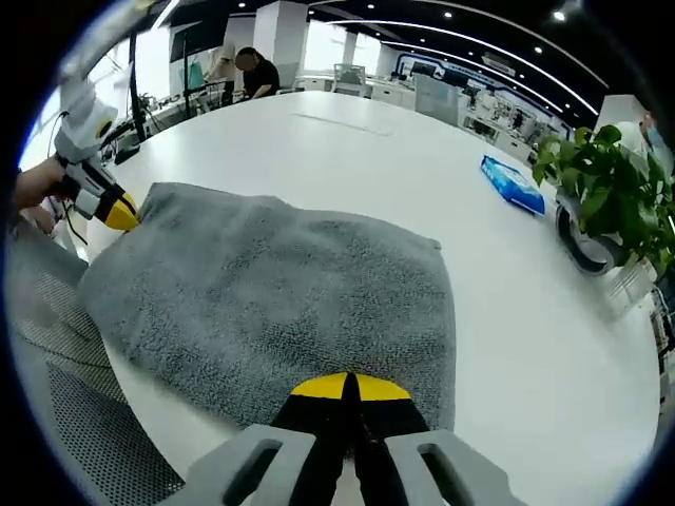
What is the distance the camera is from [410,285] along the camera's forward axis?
0.462ft

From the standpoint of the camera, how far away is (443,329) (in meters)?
0.125

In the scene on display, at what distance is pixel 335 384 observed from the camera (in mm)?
90

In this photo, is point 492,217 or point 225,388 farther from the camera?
point 492,217

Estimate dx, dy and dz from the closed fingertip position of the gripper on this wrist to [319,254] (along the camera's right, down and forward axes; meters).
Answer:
(-0.030, -0.066, 0.027)

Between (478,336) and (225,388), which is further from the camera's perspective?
(478,336)

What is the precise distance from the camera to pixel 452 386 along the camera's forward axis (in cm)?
10.6

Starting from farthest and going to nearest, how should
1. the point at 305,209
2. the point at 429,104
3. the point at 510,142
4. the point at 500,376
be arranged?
the point at 510,142 → the point at 429,104 → the point at 305,209 → the point at 500,376

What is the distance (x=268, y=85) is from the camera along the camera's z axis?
149.2 cm

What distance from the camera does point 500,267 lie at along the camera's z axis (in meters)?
0.197

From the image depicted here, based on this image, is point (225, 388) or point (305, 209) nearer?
point (225, 388)

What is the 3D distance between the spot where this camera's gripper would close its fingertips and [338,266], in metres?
0.063

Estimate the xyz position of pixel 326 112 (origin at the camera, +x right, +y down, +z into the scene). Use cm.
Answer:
(-5.7, -46.2, 53.3)

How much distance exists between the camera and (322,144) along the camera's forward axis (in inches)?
13.24

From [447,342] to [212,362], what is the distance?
138 millimetres

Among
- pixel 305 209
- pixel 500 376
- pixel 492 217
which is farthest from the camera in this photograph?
pixel 492 217

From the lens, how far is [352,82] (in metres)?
2.084

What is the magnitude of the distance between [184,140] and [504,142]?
110.55 inches

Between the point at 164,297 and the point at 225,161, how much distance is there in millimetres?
249

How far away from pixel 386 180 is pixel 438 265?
0.161 metres

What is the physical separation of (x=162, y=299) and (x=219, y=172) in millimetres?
214

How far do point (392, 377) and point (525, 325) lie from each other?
0.150 m

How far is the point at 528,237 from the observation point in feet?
0.825

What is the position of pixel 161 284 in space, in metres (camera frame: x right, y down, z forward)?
(-0.135, 0.011, 0.123)

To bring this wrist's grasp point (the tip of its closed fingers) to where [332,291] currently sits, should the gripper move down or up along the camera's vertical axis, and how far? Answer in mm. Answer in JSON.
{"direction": "up", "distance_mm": 42}

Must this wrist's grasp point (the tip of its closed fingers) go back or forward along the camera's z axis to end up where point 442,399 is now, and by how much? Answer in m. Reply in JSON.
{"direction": "back", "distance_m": 0.027}

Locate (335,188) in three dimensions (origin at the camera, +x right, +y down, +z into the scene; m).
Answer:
(-0.011, -0.094, 0.244)
